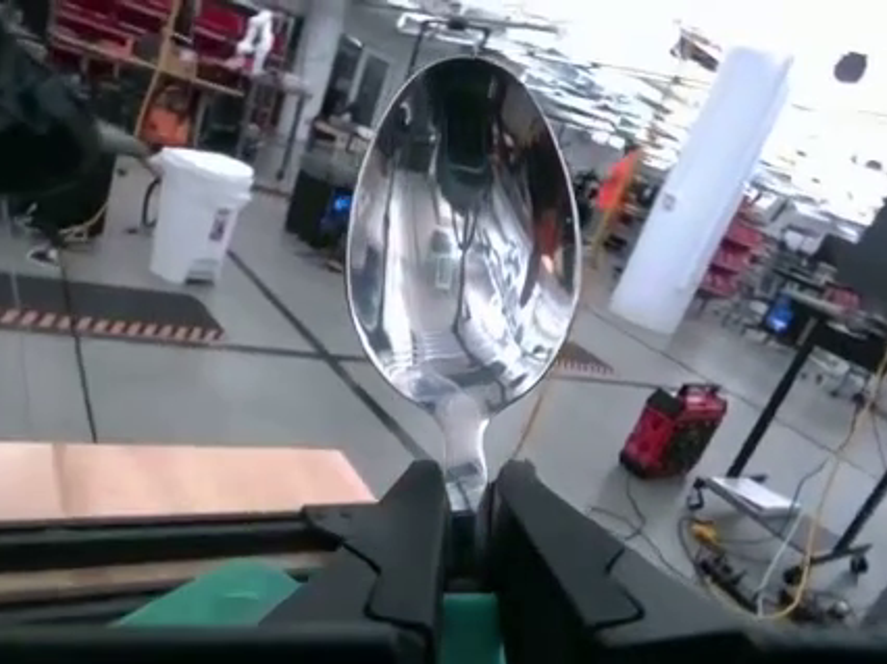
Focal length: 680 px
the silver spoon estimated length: 7.3 centimetres
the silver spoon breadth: 3.9 centimetres
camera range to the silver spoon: 11.5 centimetres
